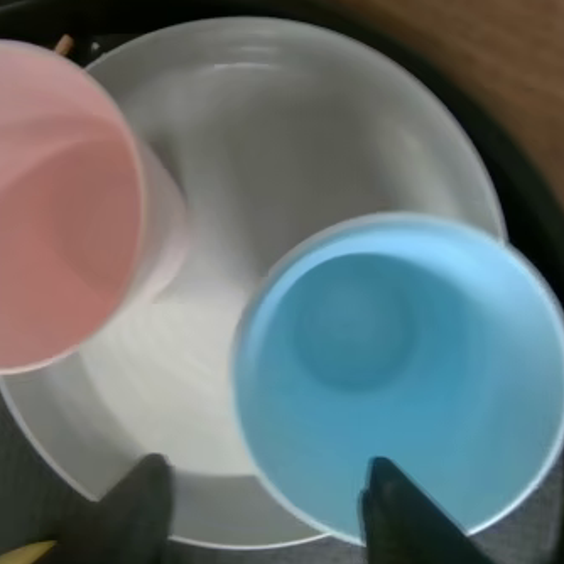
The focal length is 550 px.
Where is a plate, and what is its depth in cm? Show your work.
Position in the image: (304, 139)
Edge pixels: (84, 494), (363, 45)
Size in the image = √((363 - 84)² + (494 - 45)²) = 529 px
Real size ≈ 18.8 cm
Distance from the camera = focal length × real size / size in the image = 550 × 18.8 / 529 = 19.5 cm
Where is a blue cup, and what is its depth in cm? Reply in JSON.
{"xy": [406, 365], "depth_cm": 20.0}
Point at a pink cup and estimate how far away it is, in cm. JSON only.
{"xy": [16, 210], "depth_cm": 17.7}
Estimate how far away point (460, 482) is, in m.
0.135
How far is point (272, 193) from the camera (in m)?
0.209
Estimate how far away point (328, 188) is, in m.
0.207
